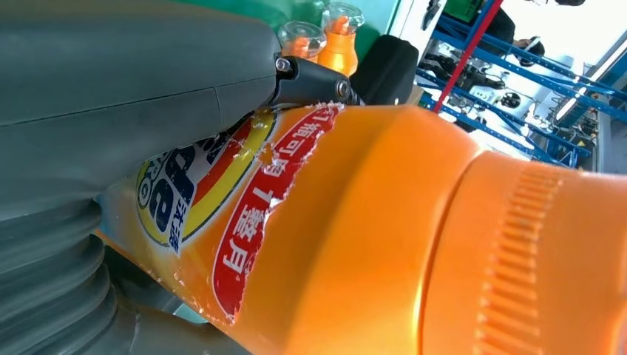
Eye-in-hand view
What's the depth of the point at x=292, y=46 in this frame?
394 mm.
